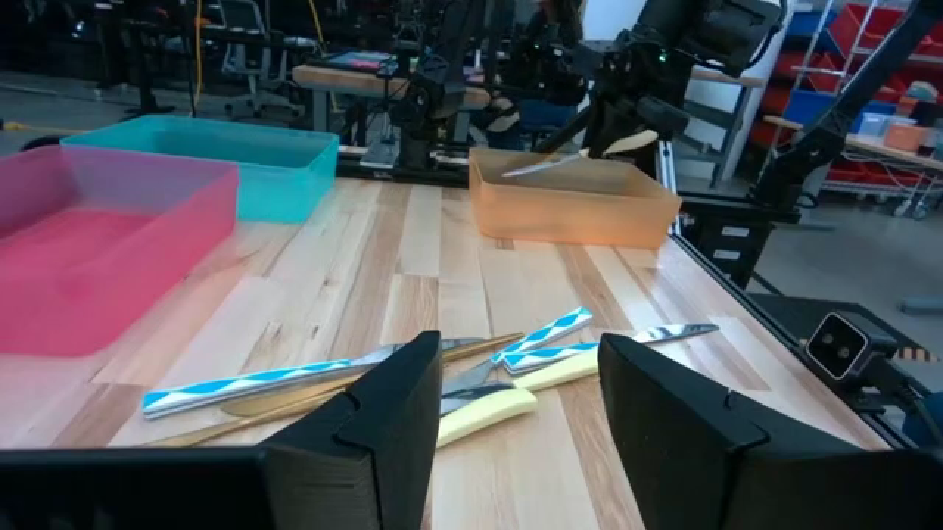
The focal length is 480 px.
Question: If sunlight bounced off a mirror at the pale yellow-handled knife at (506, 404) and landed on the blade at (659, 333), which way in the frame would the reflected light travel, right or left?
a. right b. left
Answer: a

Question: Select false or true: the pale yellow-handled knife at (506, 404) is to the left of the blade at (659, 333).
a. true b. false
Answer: a

